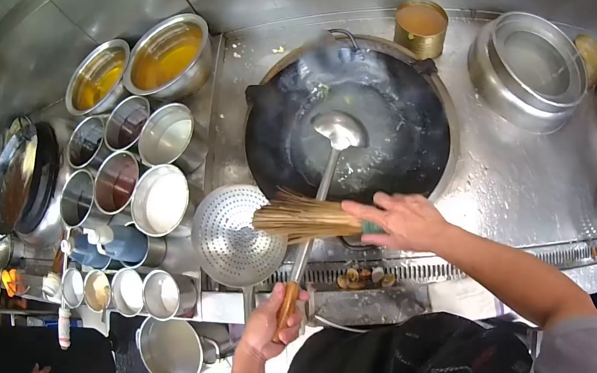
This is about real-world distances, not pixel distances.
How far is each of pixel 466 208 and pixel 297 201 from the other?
446 mm

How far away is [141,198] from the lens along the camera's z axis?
75.9 cm

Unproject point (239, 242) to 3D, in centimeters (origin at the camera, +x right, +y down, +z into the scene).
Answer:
(-14.8, 13.8, 77.2)

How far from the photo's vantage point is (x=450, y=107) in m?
0.693

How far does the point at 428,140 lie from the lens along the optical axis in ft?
2.140

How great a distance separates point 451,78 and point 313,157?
48.2cm

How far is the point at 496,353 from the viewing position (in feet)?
0.872

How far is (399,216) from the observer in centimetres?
46.2

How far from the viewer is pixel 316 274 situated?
767mm

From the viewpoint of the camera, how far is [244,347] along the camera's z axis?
1.531 feet

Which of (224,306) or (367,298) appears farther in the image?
(224,306)

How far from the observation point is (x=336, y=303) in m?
0.665

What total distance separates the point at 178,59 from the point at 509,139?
38.44 inches

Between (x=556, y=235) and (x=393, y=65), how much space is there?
62.7 centimetres

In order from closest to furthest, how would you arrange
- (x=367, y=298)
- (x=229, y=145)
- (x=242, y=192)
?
(x=367, y=298)
(x=242, y=192)
(x=229, y=145)

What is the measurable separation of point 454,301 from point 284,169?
47.8cm

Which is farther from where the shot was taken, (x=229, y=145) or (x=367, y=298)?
(x=229, y=145)

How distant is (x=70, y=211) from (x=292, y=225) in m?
0.782

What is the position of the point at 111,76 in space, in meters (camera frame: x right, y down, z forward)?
(-0.643, -0.392, 0.915)

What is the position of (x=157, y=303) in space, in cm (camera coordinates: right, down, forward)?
(-36.3, 29.0, 71.5)

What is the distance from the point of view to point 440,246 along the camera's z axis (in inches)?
16.84

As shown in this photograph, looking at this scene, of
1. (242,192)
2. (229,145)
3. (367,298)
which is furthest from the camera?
(229,145)

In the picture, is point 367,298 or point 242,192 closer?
point 367,298
